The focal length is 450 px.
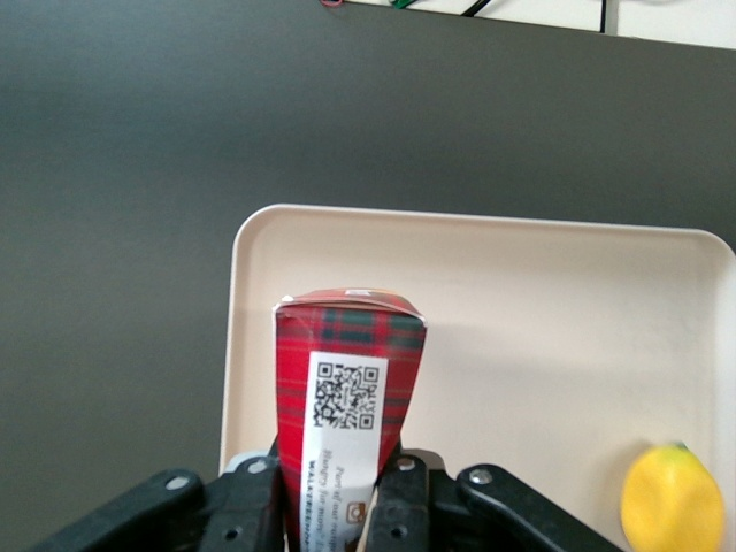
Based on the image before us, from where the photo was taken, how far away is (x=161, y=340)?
1.065 ft

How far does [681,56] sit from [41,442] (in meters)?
0.564

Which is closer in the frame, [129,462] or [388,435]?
[388,435]

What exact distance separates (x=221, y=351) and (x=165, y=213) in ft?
0.362

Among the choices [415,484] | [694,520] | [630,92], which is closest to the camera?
[415,484]

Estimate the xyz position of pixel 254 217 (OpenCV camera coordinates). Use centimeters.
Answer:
(-8.4, -4.6, 32.3)

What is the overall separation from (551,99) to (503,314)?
17.2 centimetres

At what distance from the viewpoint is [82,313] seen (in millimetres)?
323

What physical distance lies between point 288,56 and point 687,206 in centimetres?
33.0

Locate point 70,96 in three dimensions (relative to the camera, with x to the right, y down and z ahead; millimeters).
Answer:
(-223, -138, 329)

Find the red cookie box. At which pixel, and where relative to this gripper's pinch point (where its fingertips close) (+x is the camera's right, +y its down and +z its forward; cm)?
[347, 397], offset (0.6, -2.4, -5.4)

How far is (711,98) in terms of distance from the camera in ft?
1.151

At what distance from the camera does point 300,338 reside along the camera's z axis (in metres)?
0.111

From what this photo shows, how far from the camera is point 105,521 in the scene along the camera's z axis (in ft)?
0.310

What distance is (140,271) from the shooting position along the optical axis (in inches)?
12.84

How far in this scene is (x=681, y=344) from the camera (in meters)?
0.343

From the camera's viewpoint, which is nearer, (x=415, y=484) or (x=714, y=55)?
(x=415, y=484)

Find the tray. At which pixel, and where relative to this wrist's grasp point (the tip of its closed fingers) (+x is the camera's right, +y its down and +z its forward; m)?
[552, 289], offset (0.150, -0.047, 0.175)

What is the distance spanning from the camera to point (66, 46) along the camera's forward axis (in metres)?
0.331
